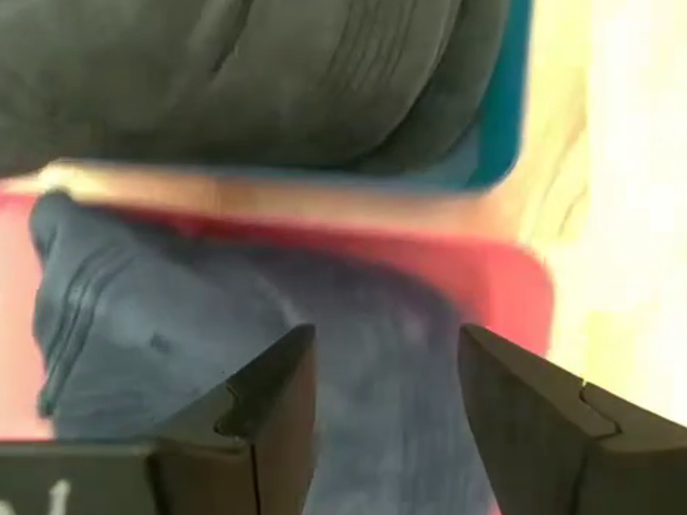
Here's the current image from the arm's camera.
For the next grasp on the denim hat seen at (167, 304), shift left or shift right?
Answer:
left
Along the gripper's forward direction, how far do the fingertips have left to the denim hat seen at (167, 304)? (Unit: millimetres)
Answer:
53
